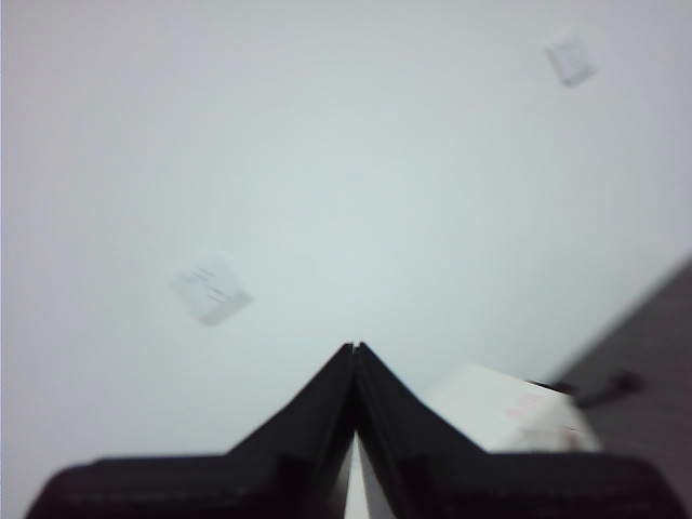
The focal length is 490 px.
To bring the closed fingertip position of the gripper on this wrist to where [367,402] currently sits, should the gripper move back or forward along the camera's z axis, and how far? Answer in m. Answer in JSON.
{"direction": "back", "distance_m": 0.034}

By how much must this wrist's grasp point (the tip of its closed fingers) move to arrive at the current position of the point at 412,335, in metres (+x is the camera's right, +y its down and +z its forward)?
(0.109, 0.115, 0.786)

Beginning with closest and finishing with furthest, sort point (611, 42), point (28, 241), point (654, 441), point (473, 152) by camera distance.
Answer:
point (654, 441) < point (28, 241) < point (473, 152) < point (611, 42)

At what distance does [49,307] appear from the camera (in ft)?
2.474

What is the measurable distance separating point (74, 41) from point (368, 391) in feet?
2.833

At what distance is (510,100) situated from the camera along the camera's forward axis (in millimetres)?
974

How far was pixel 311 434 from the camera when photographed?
0.084 meters

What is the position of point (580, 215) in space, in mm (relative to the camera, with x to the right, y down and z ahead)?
(469, -92, 1026)

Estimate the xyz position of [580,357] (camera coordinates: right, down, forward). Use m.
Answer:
(0.450, 0.195, 0.986)

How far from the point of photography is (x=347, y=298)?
0.882m

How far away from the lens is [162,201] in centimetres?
79.3

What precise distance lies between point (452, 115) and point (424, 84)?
78 mm

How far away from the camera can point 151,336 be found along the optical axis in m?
0.793

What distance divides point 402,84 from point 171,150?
426mm

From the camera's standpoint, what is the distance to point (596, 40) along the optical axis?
1030 millimetres

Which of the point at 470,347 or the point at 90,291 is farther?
the point at 470,347

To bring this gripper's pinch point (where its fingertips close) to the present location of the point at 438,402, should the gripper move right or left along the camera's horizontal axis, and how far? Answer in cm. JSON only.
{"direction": "right", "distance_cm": 12.0}

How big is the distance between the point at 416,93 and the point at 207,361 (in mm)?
607

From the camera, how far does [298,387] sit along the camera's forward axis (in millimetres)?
857

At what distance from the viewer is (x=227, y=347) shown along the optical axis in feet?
2.706

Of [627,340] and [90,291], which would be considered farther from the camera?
[627,340]

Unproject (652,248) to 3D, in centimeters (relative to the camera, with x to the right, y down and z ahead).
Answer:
(65.3, -2.6, 108.2)

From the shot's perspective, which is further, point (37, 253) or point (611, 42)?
point (611, 42)

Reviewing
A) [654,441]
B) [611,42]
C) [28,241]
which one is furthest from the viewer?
[611,42]

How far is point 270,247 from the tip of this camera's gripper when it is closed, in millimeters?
725

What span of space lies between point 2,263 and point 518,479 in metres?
0.873

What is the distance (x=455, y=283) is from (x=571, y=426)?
40.1cm
